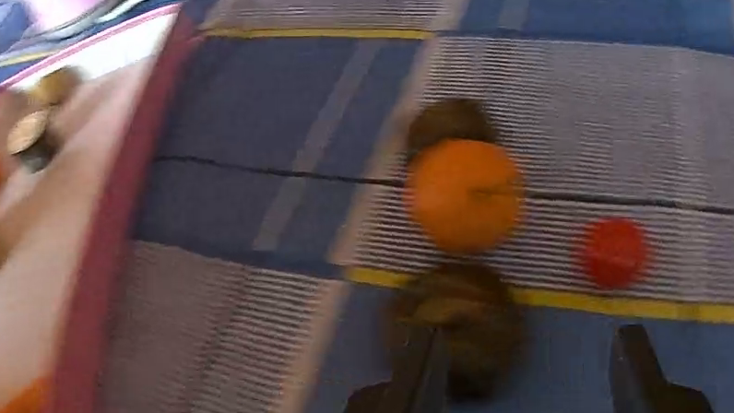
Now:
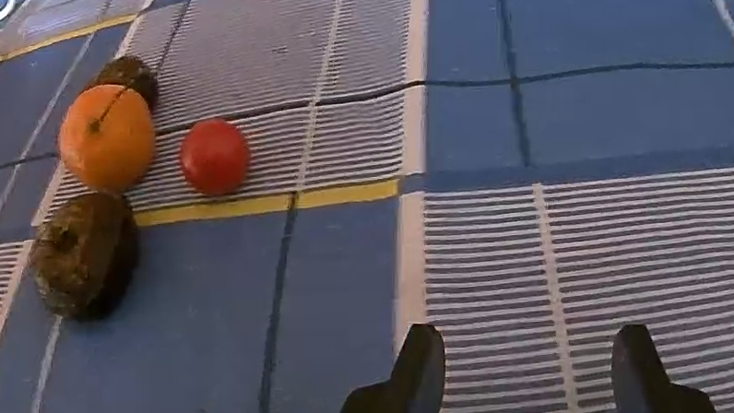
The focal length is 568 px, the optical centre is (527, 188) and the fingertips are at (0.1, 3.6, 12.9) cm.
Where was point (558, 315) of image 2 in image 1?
out of view
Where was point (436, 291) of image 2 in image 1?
out of view
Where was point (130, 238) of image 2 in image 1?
[513, 319]
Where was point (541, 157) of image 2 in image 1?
out of view
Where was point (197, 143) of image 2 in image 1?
[609, 241]
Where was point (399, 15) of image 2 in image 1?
out of view
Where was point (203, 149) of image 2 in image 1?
[610, 245]
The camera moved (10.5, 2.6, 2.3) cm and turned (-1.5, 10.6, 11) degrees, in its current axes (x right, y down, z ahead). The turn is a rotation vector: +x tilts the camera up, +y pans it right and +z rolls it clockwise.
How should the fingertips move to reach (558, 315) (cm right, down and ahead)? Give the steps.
Same point in image 1: out of view, so can't triangulate
Estimated depth ≈ 14.6 cm
Right of the camera = (x − centre x) × depth ÷ focal length = (558 − 527) × 14.6 ÷ 568 = 0.8 cm
Down from the camera = (y − centre y) × depth ÷ focal length = (315 − 188) × 14.6 ÷ 568 = 3.3 cm
Offset = (right, down, depth) − fingertips = (0.8, 3.3, 14.6) − (0.1, 3.6, 12.9) = (0.7, -0.3, 1.7) cm
Between the fingers? no
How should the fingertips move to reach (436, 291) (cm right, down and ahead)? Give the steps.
Same point in image 1: out of view, so can't triangulate
Estimated depth ≈ 15.1 cm
Right of the camera = (x − centre x) × depth ÷ focal length = (436 − 527) × 15.1 ÷ 568 = -2.4 cm
Down from the camera = (y − centre y) × depth ÷ focal length = (291 − 188) × 15.1 ÷ 568 = 2.7 cm
Offset = (right, down, depth) − fingertips = (-2.4, 2.7, 15.1) − (0.1, 3.6, 12.9) = (-2.5, -0.9, 2.2) cm
Between the fingers? no
